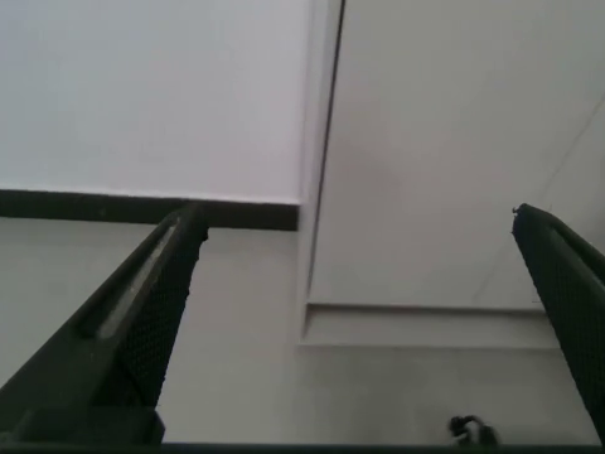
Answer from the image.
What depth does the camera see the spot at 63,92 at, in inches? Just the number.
21.4
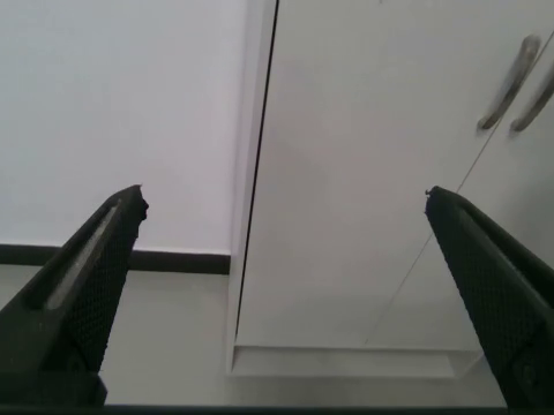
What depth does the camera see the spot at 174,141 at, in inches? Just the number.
23.0
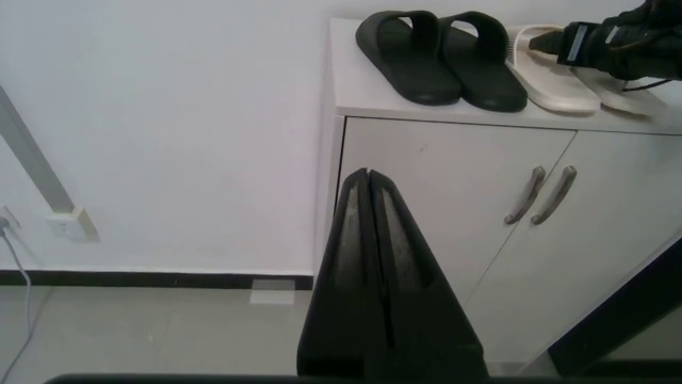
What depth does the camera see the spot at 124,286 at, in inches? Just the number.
31.8
